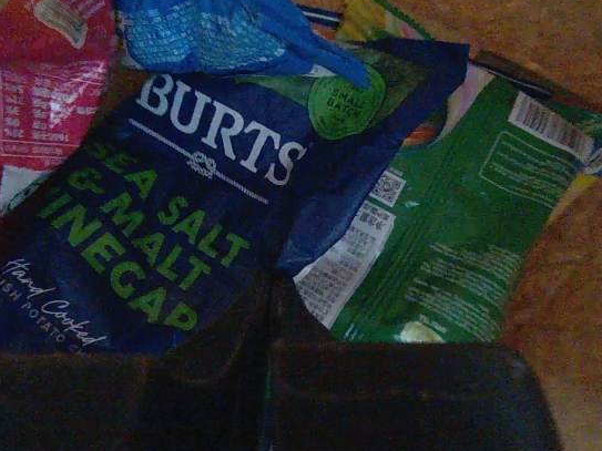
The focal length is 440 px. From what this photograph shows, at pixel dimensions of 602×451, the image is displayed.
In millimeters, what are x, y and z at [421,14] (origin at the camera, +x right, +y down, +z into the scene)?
(50, -87, 181)

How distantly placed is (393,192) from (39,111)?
12.4cm

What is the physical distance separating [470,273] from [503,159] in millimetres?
47

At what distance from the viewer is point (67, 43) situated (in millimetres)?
133

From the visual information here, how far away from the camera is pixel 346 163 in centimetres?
15.6

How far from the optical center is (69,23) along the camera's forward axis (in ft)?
0.44

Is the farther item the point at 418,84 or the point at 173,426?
the point at 418,84

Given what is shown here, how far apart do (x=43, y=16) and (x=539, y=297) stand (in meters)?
0.22

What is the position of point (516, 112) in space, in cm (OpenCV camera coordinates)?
(8.4, -4.4, 17.3)

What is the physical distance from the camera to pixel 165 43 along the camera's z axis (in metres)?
0.15

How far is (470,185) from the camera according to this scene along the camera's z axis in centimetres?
17.1

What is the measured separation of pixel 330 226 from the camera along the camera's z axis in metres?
0.15

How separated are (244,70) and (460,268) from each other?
0.11 metres

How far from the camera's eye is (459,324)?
16.2cm

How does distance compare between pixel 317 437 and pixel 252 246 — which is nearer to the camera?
pixel 317 437

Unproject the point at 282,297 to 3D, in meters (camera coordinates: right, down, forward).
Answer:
(-0.005, 0.019, 0.116)

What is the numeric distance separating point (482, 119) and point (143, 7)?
0.431 ft

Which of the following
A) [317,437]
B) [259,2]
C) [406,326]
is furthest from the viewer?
[406,326]

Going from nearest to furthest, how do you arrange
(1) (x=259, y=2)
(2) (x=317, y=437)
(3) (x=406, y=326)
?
1. (2) (x=317, y=437)
2. (1) (x=259, y=2)
3. (3) (x=406, y=326)

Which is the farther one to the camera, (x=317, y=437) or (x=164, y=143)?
(x=164, y=143)

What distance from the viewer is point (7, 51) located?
0.12m

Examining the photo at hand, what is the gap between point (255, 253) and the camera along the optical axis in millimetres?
155

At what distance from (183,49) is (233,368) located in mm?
122
